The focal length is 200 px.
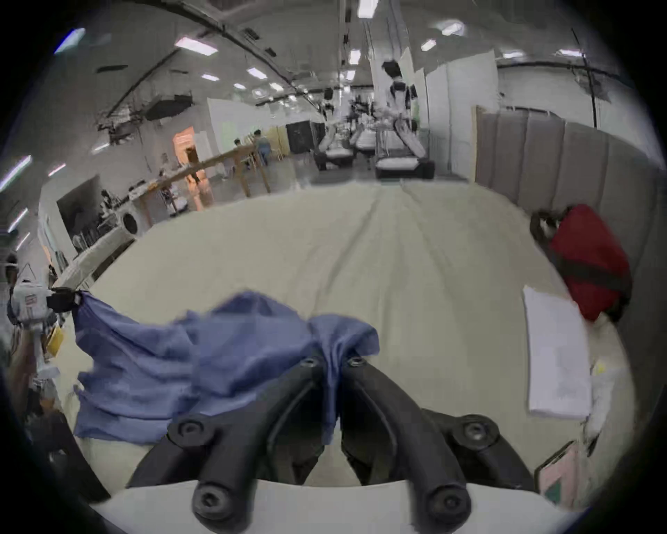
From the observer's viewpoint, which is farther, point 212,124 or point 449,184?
point 212,124

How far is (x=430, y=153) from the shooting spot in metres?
2.96

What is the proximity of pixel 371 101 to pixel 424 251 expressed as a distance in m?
2.01

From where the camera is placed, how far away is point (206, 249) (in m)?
0.51

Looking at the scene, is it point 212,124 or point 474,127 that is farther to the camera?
point 212,124

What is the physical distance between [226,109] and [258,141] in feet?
7.42

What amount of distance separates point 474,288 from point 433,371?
16.4 cm

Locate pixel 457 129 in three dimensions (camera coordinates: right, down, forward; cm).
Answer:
(173.5, -193.1, 194.6)

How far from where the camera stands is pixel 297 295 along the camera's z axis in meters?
0.32

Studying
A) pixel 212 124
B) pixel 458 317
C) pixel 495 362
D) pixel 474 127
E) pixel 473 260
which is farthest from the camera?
pixel 212 124

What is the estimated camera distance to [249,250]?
0.46 metres

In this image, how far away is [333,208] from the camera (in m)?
0.60

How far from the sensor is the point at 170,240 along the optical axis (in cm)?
66.6

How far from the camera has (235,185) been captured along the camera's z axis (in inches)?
171.82

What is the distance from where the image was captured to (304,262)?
385 millimetres

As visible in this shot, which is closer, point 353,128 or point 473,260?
point 473,260

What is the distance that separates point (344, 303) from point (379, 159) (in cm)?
233.2

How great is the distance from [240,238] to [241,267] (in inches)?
6.38

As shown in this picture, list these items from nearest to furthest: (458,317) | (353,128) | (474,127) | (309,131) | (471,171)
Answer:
(458,317) → (474,127) → (471,171) → (353,128) → (309,131)

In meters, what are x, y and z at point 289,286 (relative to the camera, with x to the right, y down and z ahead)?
(-0.075, 0.033, 0.334)

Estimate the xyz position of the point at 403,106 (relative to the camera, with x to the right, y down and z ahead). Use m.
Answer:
(0.722, -1.650, 1.503)

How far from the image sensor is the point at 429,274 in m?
0.31

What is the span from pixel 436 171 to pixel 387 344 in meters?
3.31
